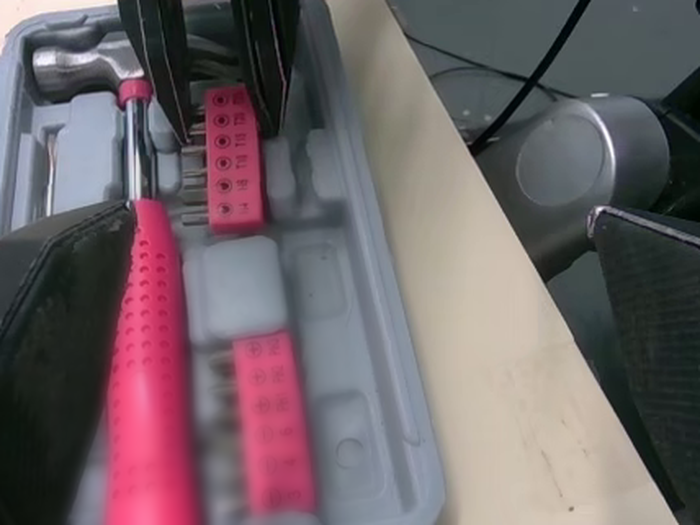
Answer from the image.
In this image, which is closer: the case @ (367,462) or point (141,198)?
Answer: the case @ (367,462)
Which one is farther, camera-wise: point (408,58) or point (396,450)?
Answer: point (408,58)
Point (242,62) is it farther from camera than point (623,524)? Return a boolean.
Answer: true
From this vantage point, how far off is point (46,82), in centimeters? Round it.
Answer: around 22 centimeters
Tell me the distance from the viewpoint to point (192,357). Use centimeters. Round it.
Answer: around 18 centimeters
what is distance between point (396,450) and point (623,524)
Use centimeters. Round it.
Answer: around 6 centimeters
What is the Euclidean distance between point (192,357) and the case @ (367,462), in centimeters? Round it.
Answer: around 6 centimeters
